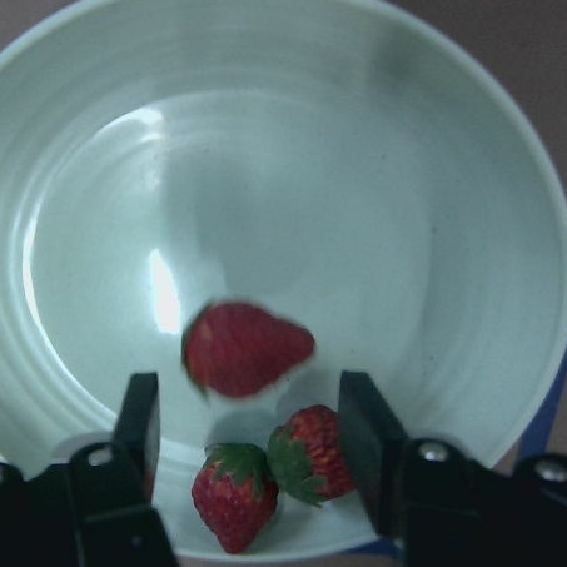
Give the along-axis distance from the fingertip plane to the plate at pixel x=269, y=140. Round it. 3 cm
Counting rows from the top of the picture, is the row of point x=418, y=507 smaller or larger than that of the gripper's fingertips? larger
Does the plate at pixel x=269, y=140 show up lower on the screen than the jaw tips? no
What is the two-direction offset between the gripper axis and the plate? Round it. 1 cm right / 7 cm up
